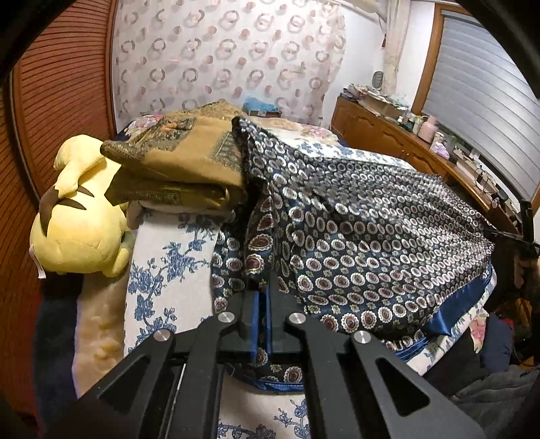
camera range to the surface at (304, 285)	17.2 centimeters
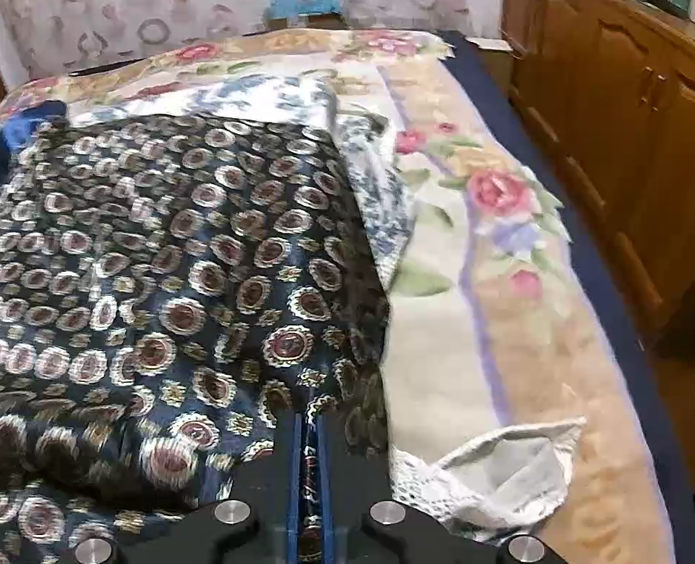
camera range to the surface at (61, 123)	25.2 centimeters
